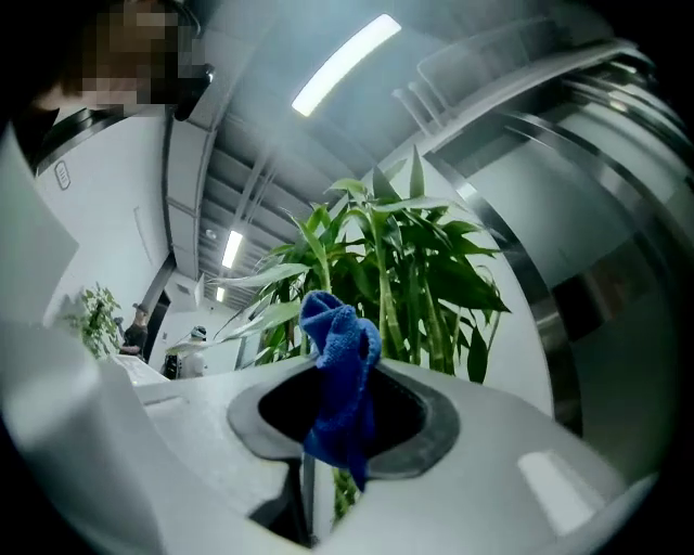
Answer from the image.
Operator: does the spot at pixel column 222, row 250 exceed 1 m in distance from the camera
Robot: Yes
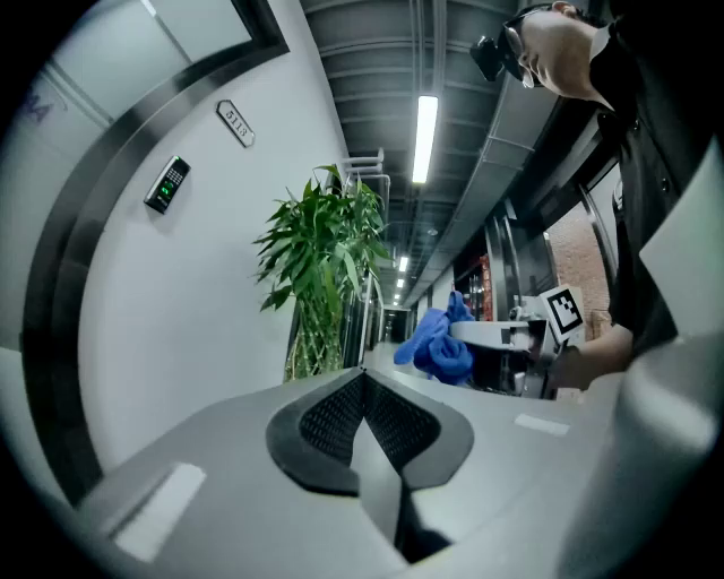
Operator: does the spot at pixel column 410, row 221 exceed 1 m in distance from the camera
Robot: Yes
